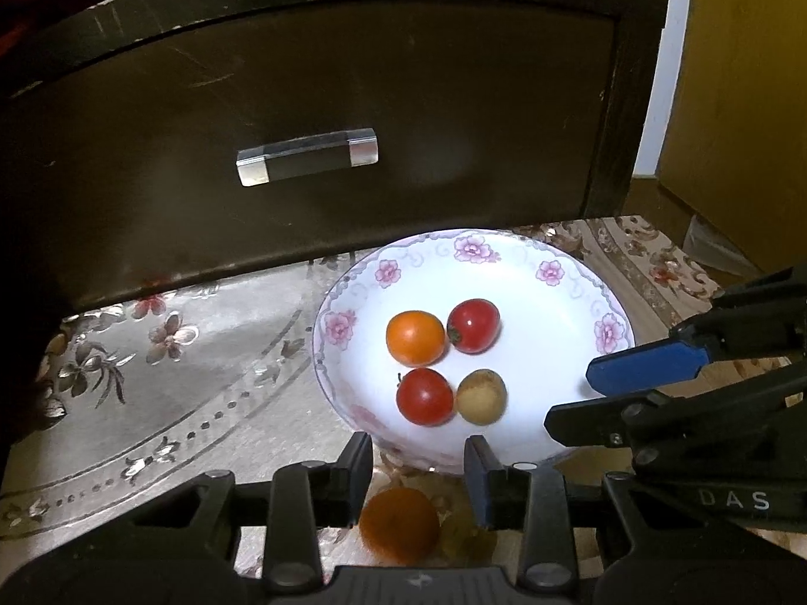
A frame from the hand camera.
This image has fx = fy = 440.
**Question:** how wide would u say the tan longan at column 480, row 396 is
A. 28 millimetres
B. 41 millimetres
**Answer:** A. 28 millimetres

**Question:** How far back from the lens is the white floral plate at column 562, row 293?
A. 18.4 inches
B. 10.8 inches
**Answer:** B. 10.8 inches

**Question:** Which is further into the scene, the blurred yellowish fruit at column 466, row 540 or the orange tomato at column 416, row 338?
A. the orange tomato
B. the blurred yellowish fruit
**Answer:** A. the orange tomato

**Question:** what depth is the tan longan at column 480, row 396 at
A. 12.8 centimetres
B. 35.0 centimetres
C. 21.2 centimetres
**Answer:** C. 21.2 centimetres

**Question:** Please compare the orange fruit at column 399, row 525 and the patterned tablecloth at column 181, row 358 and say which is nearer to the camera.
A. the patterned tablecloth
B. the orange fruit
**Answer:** B. the orange fruit

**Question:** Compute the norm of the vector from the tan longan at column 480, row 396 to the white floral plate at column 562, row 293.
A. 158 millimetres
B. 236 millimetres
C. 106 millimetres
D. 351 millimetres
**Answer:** C. 106 millimetres

